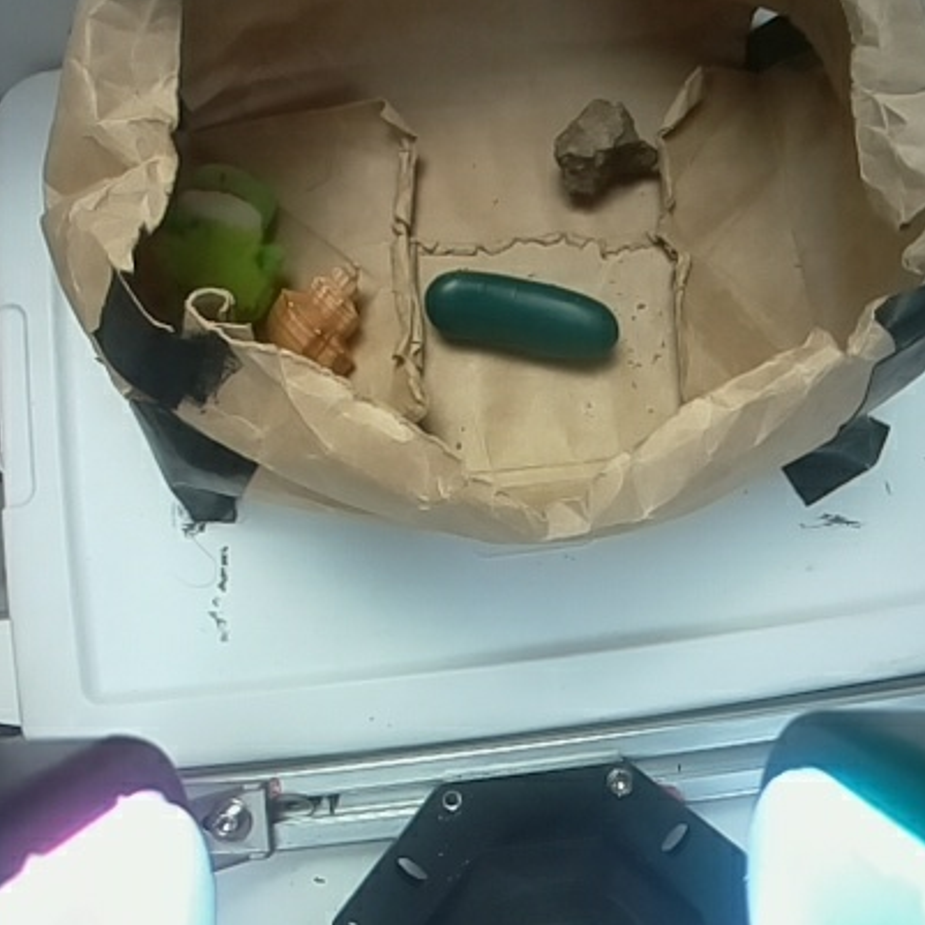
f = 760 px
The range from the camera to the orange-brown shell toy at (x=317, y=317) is 28 cm.
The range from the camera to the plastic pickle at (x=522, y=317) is 28 cm.
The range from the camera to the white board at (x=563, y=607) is 29 cm.
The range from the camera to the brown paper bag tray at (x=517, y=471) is 30 cm.
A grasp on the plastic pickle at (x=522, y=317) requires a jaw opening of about 3 cm.
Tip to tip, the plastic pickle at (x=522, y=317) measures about 7 cm.
